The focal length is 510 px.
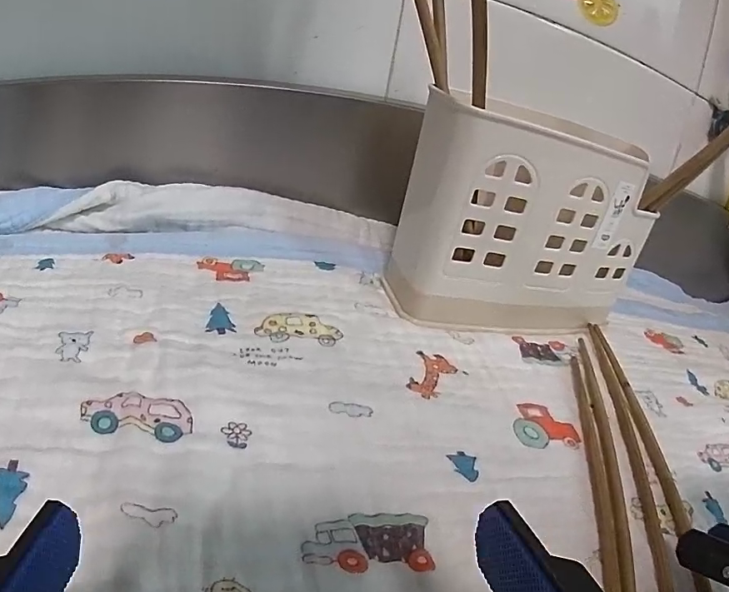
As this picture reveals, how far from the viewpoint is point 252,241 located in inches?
14.43

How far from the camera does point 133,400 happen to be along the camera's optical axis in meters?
0.219

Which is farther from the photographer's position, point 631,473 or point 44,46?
point 44,46

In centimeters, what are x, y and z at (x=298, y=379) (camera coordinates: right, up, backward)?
(-3.3, -4.3, -25.9)

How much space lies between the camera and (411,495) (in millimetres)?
213

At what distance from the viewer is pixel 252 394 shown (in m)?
0.242

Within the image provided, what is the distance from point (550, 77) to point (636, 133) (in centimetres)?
12.2

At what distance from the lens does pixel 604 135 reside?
1.164 feet

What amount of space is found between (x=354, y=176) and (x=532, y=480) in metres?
0.266

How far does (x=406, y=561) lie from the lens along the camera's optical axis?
183 millimetres

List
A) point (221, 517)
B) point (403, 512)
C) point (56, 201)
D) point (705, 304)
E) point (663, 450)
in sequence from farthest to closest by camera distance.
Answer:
1. point (705, 304)
2. point (56, 201)
3. point (663, 450)
4. point (403, 512)
5. point (221, 517)

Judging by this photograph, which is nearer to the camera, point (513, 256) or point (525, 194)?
point (525, 194)

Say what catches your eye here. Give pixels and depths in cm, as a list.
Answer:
- loose chopsticks (631, 456): 26.5 cm
- holder (512, 224): 30.4 cm

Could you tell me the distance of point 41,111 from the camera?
318 mm

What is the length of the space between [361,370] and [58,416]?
0.158 metres

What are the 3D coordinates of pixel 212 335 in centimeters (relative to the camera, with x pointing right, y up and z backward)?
(-8.3, -2.1, -27.3)

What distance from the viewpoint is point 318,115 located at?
1.225 feet

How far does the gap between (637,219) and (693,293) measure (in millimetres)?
308
